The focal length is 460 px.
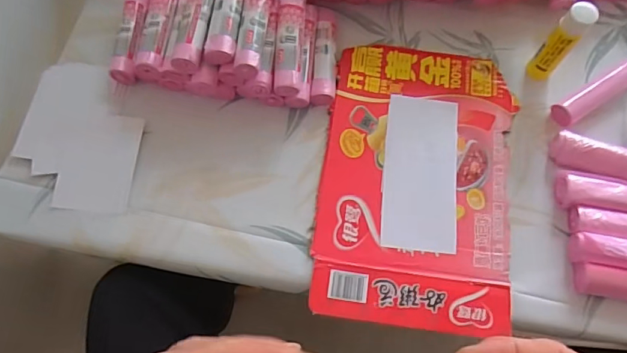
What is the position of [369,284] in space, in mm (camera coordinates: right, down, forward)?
(56, 108, 457)

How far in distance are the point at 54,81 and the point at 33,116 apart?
0.05 m

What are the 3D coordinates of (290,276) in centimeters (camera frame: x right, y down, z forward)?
(-2.3, 10.1, 46.1)

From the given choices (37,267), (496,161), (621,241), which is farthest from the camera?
(37,267)

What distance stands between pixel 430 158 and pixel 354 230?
11.9 centimetres

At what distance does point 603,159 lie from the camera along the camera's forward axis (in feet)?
1.58

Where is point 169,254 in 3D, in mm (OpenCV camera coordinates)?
(-145, 78, 462)

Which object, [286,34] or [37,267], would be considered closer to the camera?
[286,34]

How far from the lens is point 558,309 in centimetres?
45.1

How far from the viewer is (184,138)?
1.657 ft

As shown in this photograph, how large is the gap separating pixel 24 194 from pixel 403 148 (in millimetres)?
402

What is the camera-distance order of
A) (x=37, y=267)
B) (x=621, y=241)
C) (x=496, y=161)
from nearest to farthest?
(x=621, y=241) < (x=496, y=161) < (x=37, y=267)

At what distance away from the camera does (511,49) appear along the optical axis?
54.9 centimetres

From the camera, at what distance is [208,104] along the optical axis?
52.1 centimetres

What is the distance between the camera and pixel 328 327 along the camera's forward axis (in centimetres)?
79.8

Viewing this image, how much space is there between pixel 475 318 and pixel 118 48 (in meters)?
0.47

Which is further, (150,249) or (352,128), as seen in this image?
(352,128)

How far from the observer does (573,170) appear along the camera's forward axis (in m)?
0.49

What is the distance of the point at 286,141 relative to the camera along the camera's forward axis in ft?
1.69

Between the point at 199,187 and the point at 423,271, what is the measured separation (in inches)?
9.82

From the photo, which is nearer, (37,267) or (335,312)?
(335,312)

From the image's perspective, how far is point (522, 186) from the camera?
494mm

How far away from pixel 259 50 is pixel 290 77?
4.2cm
